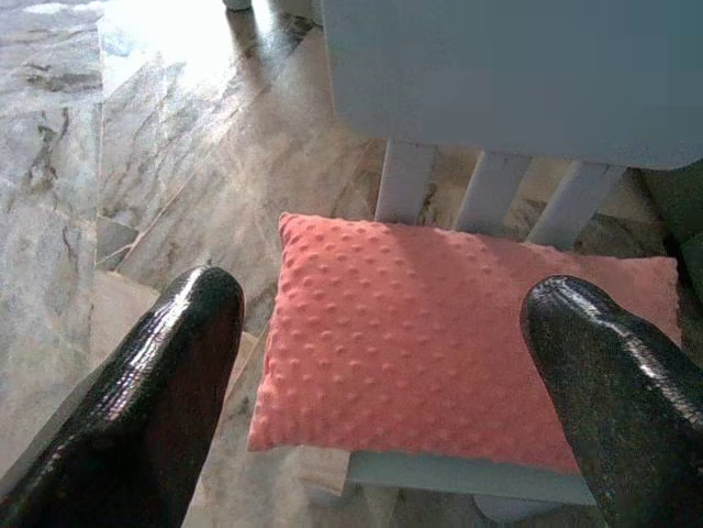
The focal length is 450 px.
Operator: Of the spot at pixel 120,385 and the spot at pixel 312,128, which one is farther from the camera?
Robot: spot at pixel 312,128
Operator: Of the spot at pixel 98,394 and the spot at pixel 448,265, which one is farther from the camera?
Robot: spot at pixel 448,265
Operator: Of the spot at pixel 436,53 and the spot at pixel 233,98, which one is farther from the camera?
Robot: spot at pixel 233,98
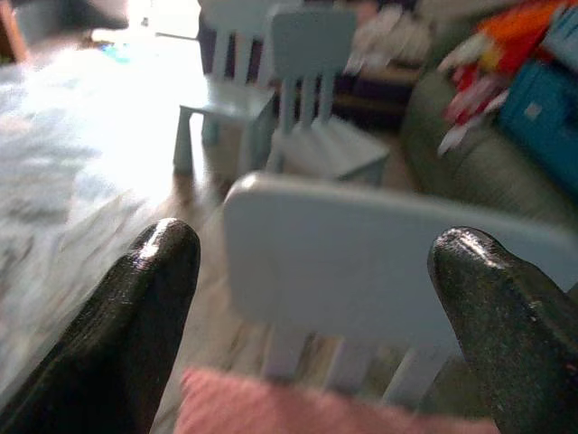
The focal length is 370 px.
Operator: Of the spot at pixel 502,36 and the spot at pixel 284,318, which one is farther from the camera?
Robot: spot at pixel 502,36
Operator: Of the spot at pixel 297,354 and the spot at pixel 79,171, which one is farther from the camera?
Robot: spot at pixel 79,171
Operator: Of the spot at pixel 312,67 and the spot at pixel 162,342, which one is farther from the camera?
Robot: spot at pixel 312,67
